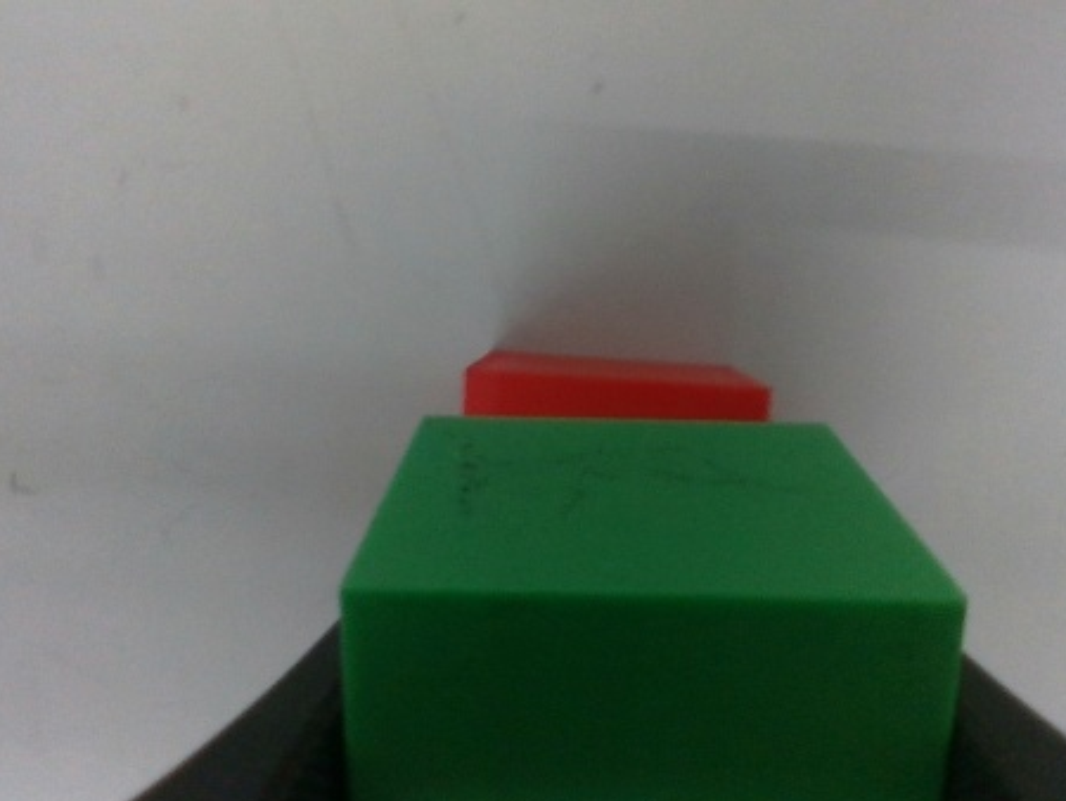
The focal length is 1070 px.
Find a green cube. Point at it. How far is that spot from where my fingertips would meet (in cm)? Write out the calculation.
Where the fingertips would meet: at (624, 710), depth ≈ 11.9 cm
Green cube: at (654, 605), depth ≈ 8.9 cm
Forward = object depth - fingertip depth = 8.9 - 11.9 = -3.0 cm
Right of the fingertips ≈ 0.1 cm
Down from the fingertips ≈ -1.7 cm
Distance = √(forward² + right² + down²) = √((-3.0)² + 0.1² + (-1.7)²) = 3.4 cm
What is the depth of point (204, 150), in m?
0.211
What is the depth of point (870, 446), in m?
0.220
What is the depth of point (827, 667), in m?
0.090
